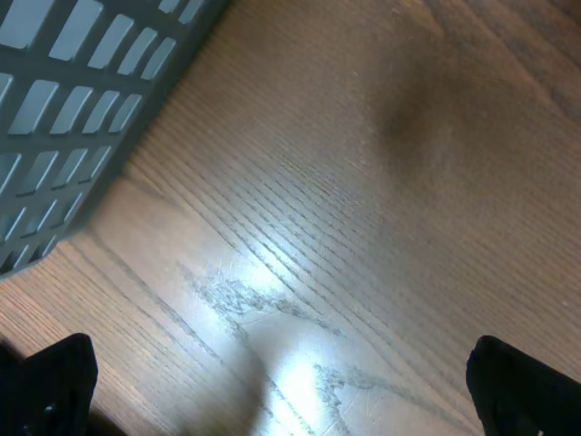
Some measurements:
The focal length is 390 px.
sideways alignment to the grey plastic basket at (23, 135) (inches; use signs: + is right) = -4.2
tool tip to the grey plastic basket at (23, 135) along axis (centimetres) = 9.0
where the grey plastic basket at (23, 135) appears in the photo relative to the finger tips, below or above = above
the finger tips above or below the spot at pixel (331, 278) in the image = below
